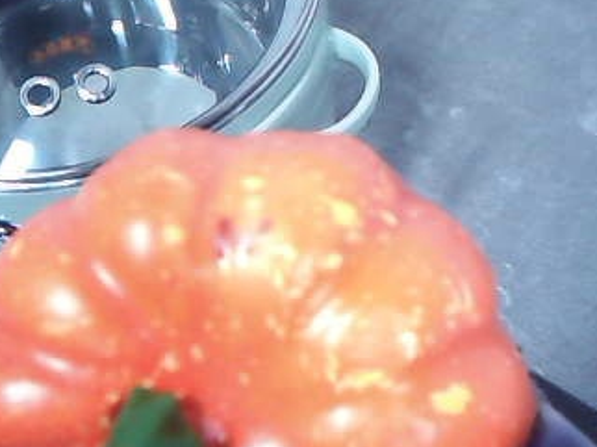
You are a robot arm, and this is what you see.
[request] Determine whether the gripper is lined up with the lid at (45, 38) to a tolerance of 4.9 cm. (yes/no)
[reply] No.
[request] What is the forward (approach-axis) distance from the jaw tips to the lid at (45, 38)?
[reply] About 15.2 in.
